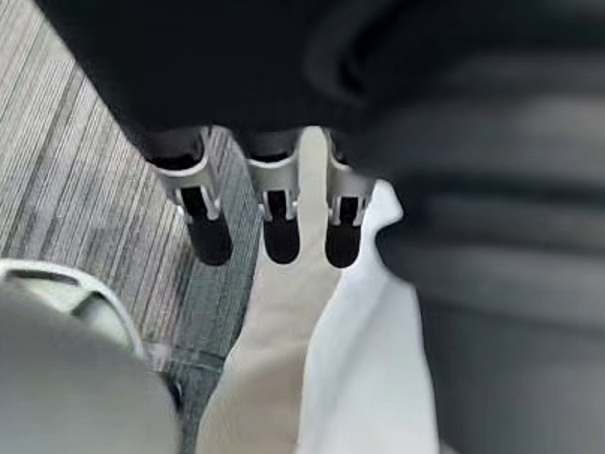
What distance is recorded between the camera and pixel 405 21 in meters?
0.059

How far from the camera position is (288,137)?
0.132 meters

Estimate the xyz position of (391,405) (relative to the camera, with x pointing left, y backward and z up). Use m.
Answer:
(-0.033, -0.158, -0.065)

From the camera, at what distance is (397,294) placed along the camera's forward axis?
0.173m

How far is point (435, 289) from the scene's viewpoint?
0.061 metres

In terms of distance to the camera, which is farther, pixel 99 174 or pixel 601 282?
pixel 99 174

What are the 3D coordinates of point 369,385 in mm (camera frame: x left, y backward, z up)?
(-25, -160, -58)

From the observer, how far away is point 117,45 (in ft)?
0.243

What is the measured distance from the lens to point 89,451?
9.3cm

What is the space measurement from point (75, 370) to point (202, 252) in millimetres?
73

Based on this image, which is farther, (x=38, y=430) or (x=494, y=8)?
(x=38, y=430)

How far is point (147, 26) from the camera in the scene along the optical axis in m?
0.070

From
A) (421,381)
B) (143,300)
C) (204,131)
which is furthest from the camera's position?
(143,300)

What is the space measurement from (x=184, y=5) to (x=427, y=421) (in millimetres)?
148

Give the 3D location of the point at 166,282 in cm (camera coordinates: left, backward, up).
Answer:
(16.5, -54.5, -6.8)

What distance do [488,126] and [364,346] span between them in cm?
12.5

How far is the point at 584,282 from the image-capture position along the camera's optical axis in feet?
0.175

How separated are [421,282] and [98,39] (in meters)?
0.060

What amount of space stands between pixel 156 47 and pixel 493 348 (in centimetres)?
6.6

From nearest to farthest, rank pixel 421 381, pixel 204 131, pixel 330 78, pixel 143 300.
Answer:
pixel 330 78 < pixel 204 131 < pixel 421 381 < pixel 143 300

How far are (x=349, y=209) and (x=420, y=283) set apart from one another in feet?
0.308

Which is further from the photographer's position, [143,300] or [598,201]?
[143,300]

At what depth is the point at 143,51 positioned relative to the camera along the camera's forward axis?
0.245 feet
